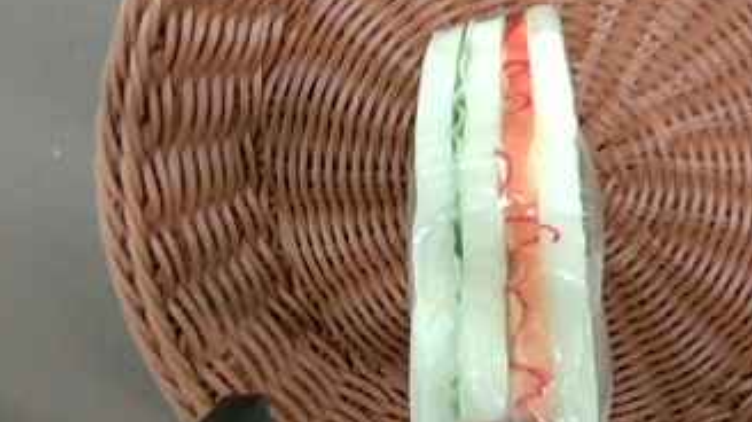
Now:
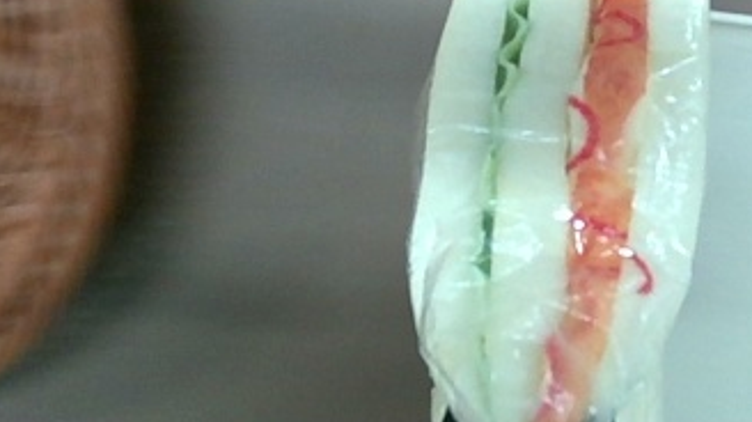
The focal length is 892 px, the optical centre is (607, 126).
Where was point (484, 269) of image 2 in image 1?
moved
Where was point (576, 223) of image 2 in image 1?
moved
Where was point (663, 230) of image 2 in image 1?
moved
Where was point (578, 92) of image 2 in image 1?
moved
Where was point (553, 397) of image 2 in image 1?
moved
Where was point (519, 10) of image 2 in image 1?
moved
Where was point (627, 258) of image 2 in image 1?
moved
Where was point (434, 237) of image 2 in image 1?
moved
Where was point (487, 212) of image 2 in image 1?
moved
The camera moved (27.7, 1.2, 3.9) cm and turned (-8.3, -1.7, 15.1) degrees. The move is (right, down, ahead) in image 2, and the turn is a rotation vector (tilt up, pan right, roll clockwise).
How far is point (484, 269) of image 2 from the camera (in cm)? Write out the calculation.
In image 1: it moved, so can't triangulate
Depth by eye ≈ 13.5 cm
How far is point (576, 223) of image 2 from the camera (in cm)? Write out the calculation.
In image 1: it moved, so can't triangulate
Depth by eye ≈ 13.7 cm
